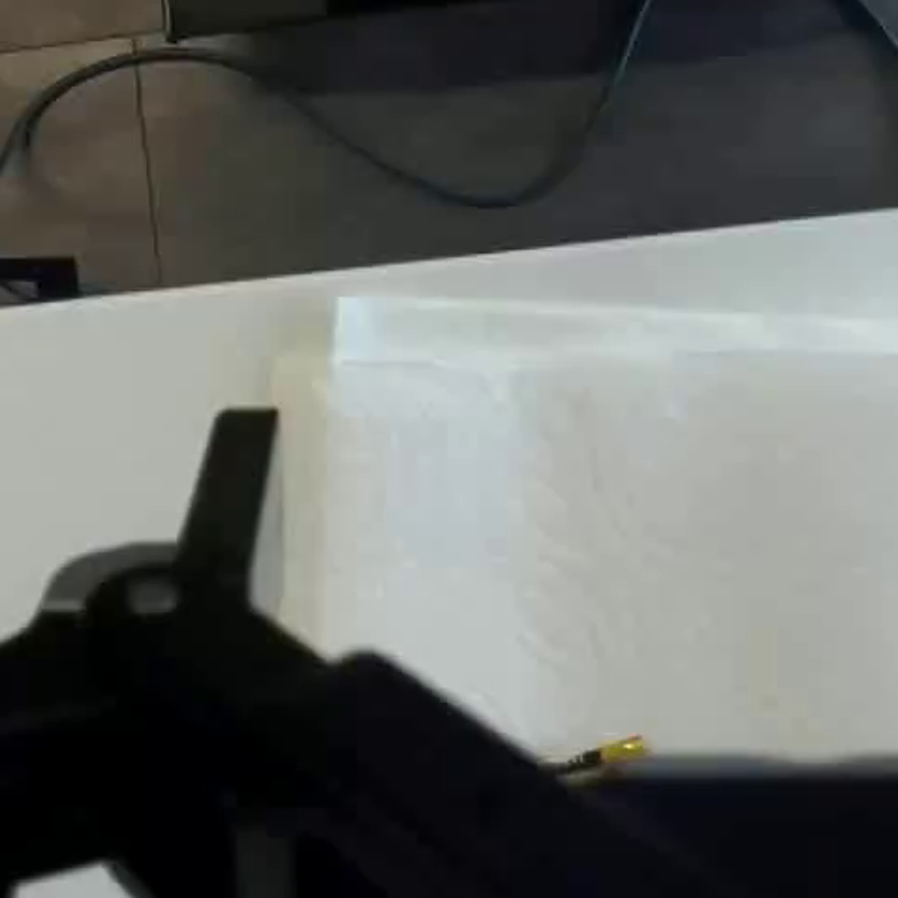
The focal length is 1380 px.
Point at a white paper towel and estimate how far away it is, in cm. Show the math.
Pixel: (650, 513)
Endpoints: (651, 744), (658, 312)
Apparent span = √((658 - 651)² + (744 - 312)²) = 432 px
Actual span ≈ 10.4 cm
Depth = focal length · actual span / apparent span = 1380 · 10.4 / 432 = 33.2 cm
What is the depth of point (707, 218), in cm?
117.7
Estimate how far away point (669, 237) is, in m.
0.33
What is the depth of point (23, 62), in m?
1.25
